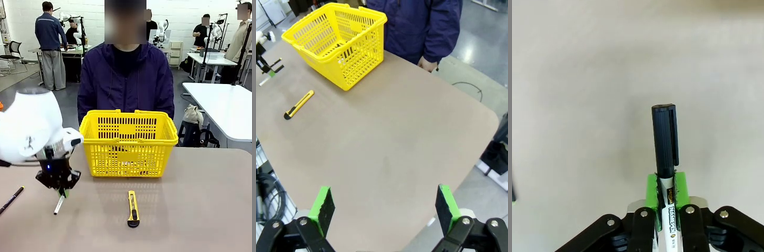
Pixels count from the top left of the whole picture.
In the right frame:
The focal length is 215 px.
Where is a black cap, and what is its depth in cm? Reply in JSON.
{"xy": [663, 137], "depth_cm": 13.1}
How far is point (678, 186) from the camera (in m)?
0.13
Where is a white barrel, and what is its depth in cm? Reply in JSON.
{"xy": [669, 230], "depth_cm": 14.6}
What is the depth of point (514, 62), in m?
0.18
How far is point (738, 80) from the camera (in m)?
0.19
